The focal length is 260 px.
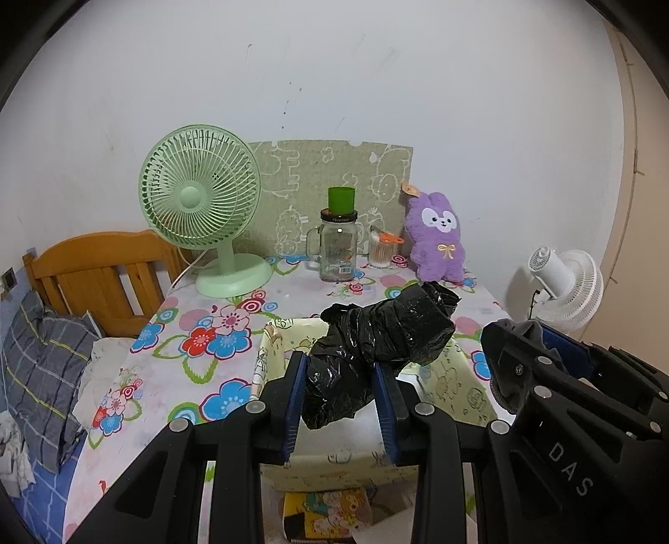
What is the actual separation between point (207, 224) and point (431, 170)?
0.521 meters

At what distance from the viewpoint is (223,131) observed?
0.298 meters

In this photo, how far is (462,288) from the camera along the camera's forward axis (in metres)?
0.527

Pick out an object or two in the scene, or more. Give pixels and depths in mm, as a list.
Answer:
- bin [267,355]: 232 mm

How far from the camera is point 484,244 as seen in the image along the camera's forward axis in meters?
0.678

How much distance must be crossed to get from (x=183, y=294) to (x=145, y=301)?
308 mm

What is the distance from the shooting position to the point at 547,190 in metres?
0.587

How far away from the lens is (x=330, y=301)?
0.478 meters

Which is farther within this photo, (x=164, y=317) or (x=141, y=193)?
(x=164, y=317)

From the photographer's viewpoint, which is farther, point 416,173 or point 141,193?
point 416,173

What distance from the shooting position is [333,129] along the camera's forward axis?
1.622ft

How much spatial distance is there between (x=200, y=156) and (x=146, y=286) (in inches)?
19.94

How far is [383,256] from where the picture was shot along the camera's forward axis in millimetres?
584

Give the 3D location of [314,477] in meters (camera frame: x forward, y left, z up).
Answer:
(0.151, 0.017, -0.134)

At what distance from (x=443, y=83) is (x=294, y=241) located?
1.843 feet

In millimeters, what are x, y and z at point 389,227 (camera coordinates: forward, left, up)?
(635, -135, 165)

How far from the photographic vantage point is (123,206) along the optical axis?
495 millimetres
